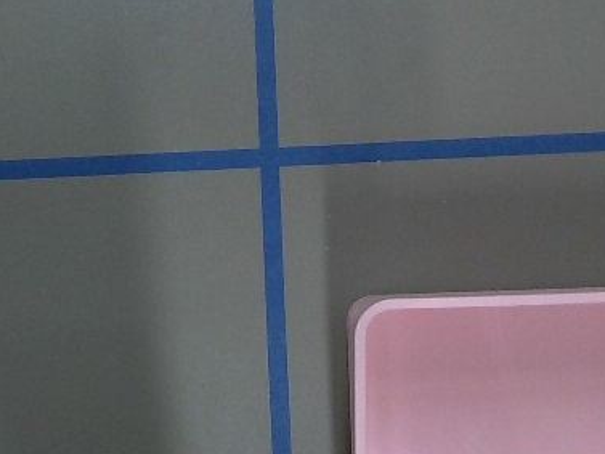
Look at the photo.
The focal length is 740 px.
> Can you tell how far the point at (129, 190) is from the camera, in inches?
I'd estimate 15.0 inches.
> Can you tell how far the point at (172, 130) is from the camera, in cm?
I'd say 38.3 centimeters.
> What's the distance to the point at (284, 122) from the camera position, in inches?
It's 15.2 inches away.
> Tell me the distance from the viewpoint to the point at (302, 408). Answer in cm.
It's 38.8 centimeters away.
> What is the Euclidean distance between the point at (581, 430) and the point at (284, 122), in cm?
Roughly 22.0 centimeters in a straight line.
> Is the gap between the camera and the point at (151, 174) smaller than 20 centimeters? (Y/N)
N.
